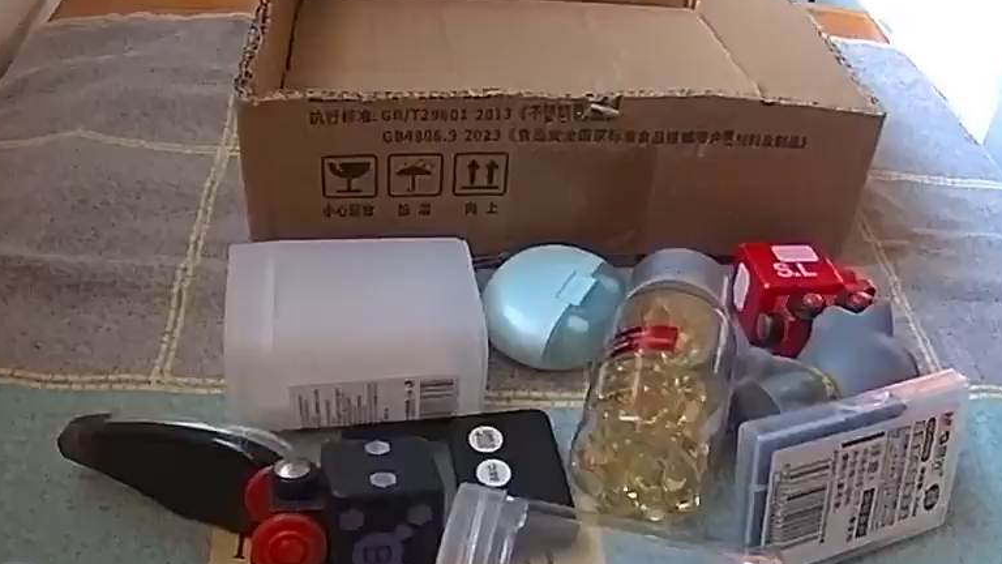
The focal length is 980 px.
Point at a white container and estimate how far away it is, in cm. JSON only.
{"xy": [335, 333], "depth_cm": 30.2}
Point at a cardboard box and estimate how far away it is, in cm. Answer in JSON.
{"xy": [466, 127], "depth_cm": 34.0}
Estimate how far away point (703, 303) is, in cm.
30.8
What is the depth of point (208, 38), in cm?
52.6
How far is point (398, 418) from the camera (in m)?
0.316
